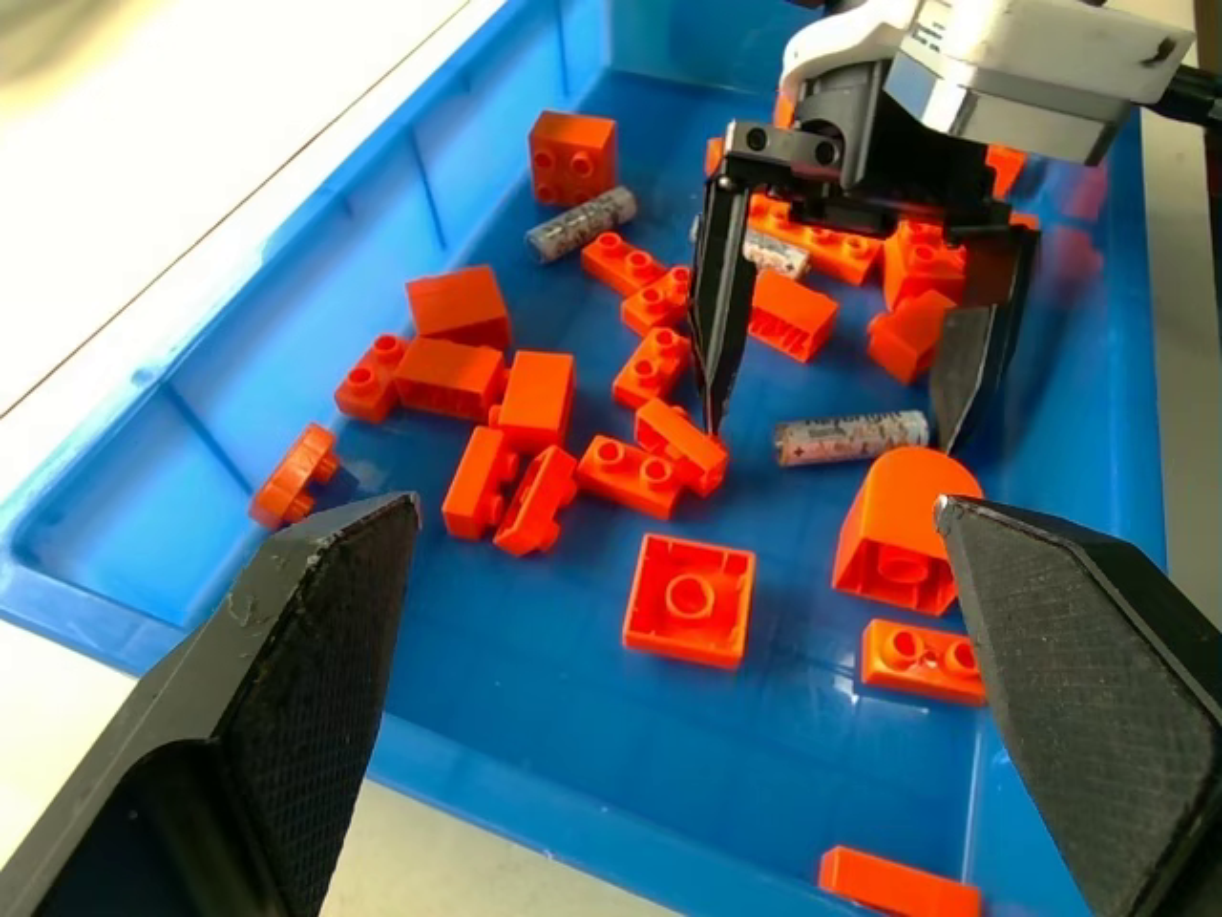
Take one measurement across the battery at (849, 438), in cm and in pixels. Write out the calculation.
True size: about 4.6 cm
Endpoints: (776, 446), (928, 430)
Size in pixels = sqrt((928 - 776)^2 + (446 - 430)^2) = 153 px
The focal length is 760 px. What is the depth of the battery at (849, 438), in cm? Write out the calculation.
Depth = focal length * true size / size in pixels = 760 * 4.6 / 153 = 22.8 cm
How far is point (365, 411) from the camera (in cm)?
23.3
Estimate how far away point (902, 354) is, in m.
0.246
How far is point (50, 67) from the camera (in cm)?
36.5
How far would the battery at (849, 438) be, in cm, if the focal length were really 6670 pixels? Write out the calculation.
Depth = focal length * true size / size in pixels = 6670 * 4.6 / 153 = 200.5 cm
